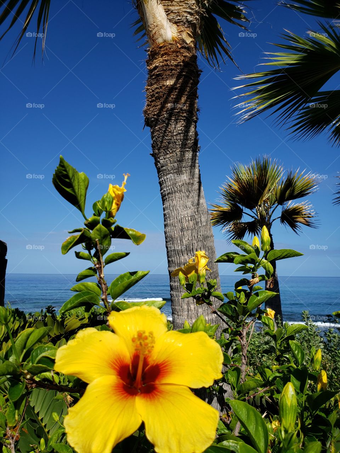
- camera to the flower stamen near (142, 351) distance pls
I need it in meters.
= 0.325
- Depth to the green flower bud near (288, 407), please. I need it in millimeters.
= 340
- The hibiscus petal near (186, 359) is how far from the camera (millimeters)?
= 330
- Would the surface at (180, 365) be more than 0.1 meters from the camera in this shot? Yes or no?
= Yes.
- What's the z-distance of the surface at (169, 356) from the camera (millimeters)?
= 343
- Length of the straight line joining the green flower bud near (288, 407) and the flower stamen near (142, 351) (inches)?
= 5.8
